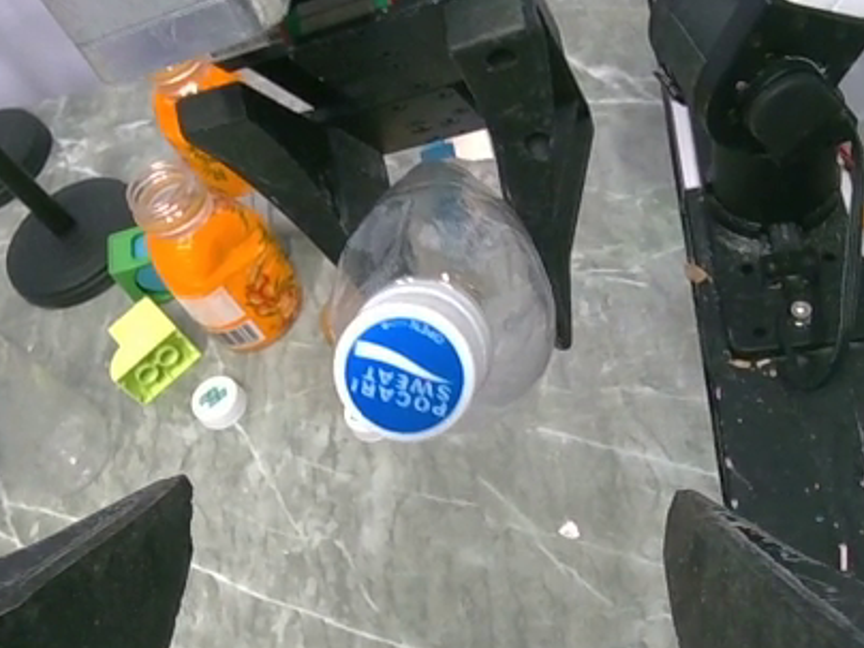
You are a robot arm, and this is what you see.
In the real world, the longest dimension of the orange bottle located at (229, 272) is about 0.12 metres.
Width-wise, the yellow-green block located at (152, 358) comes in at 0.05 metres.
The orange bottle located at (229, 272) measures 0.06 metres across.
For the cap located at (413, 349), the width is 0.03 metres.
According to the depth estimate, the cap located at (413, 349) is 0.17 metres from the camera.
